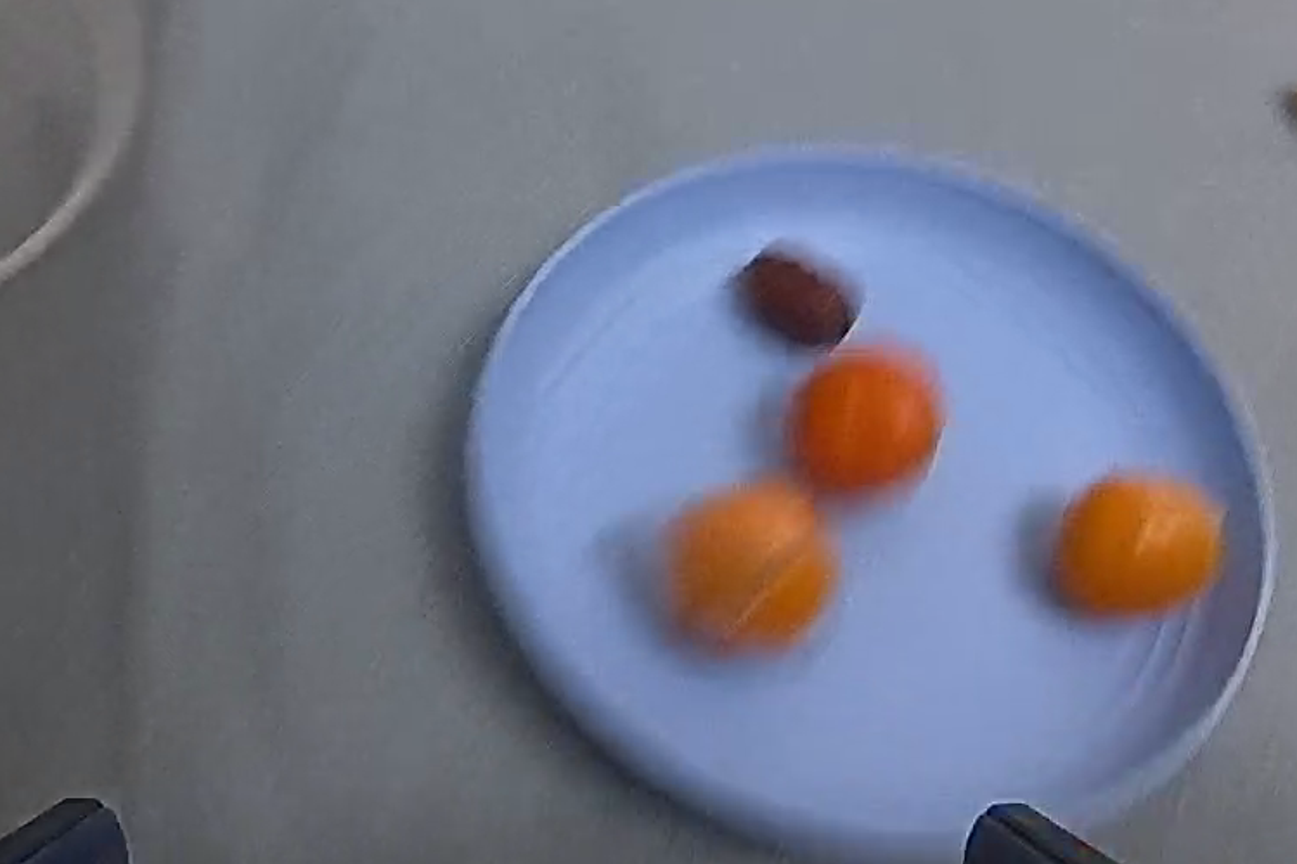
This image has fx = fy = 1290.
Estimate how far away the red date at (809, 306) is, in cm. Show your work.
Physical size ≈ 3.3 cm
Opposite edges: (741, 269), (850, 329)
Apparent size = √((850 − 741)² + (329 − 269)²) = 124 px
Distance = focal length × physical size / apparent size = 1290 × 3.3 / 124 = 34.3 cm
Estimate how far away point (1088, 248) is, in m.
0.334
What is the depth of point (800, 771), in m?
0.277
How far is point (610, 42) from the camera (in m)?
0.417
